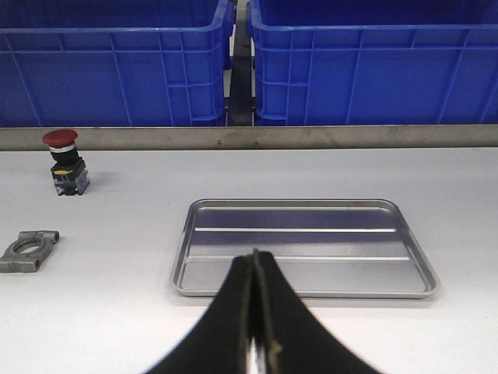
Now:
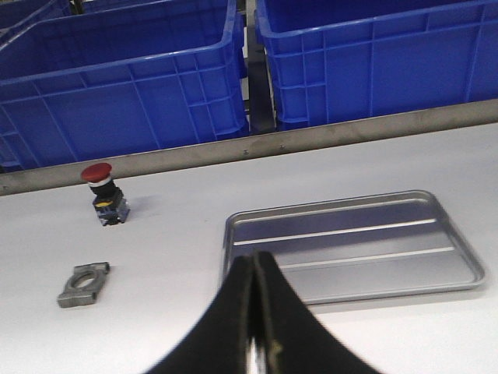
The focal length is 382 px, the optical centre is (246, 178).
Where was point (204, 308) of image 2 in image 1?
[154, 289]
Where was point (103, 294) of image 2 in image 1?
[48, 263]
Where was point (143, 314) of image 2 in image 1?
[89, 288]
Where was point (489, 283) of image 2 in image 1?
[438, 294]
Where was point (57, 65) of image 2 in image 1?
[35, 26]
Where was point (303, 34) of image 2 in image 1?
[294, 31]
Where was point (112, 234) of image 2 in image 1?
[67, 204]
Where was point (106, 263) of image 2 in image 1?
[56, 232]
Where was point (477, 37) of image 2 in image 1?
[457, 61]
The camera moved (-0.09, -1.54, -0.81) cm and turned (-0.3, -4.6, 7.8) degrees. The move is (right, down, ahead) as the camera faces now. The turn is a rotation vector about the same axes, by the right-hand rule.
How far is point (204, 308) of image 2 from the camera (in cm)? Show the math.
In image 1: (154, 289)
Lens distortion: small
Without the rotation = (154, 289) rotated by (0.3, 4.6, -7.8) degrees = (201, 294)
Shift in y = 294 - 308 = -14 px
Pixels from centre = 294 - 178 = 116 px
Depth = (focal length × move down - pixels from centre × move ahead) / shift = (382 × (-1.54) - 116 × (-0.81)) / (-14) = (-588.28 - (-93.96)) / (-14) = -494.32 / (-14) = 35.3 cm
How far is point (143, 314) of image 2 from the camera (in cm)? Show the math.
In image 1: (89, 288)
Lens distortion: small
Without the rotation = (89, 288) rotated by (0.3, 4.6, -7.8) degrees = (139, 301)
Shift in y = 301 - 314 = -13 px
Pixels from centre = 301 - 178 = 123 px
Depth = (focal length × move down - pixels from centre × move ahead) / shift = (382 × (-1.54) - 123 × (-0.81)) / (-13) = (-588.28 - (-99.63)) / (-13) = -488.65 / (-13) = 37.6 cm
